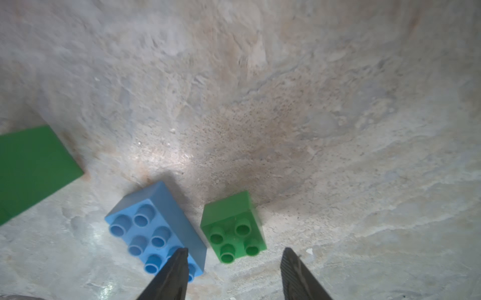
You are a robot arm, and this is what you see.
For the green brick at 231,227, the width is 31 mm.
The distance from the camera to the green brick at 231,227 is 96 mm.
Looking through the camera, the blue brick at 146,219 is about 96 mm away.
